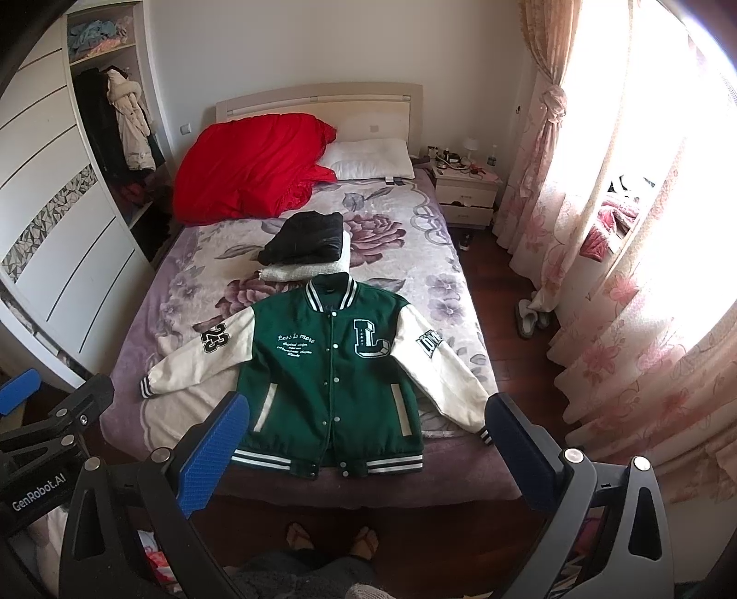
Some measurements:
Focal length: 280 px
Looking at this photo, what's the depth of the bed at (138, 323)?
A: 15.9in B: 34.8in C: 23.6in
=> B
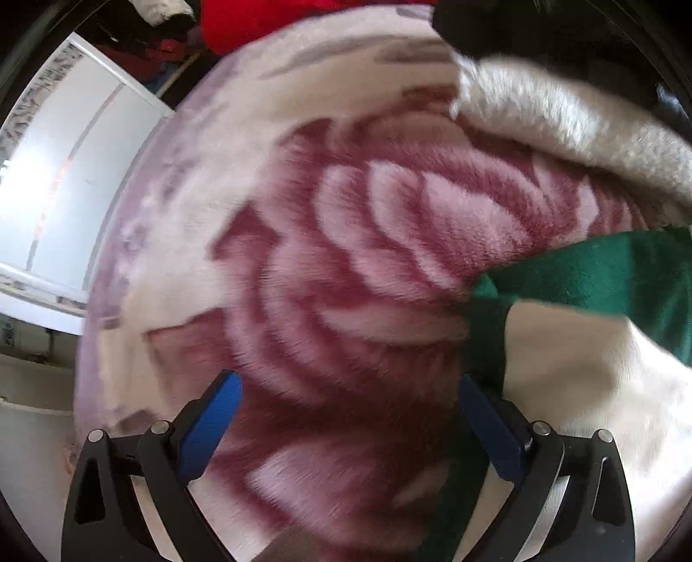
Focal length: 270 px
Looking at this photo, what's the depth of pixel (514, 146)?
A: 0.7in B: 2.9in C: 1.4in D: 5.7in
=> D
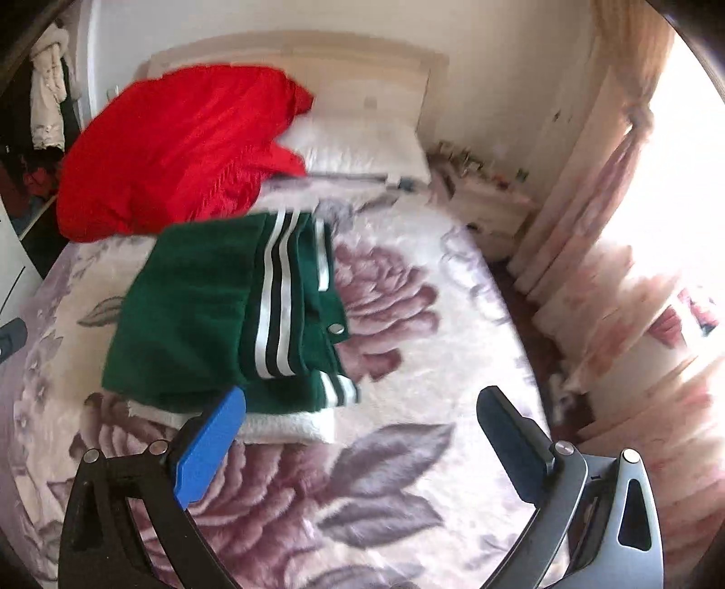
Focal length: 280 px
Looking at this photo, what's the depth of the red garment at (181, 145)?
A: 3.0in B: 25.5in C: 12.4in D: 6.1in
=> B
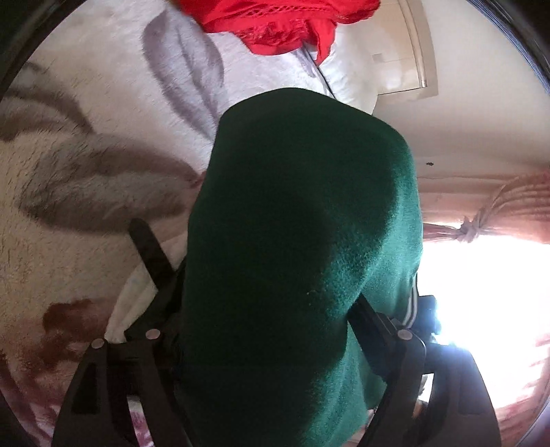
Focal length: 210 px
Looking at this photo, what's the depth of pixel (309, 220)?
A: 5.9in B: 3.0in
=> B
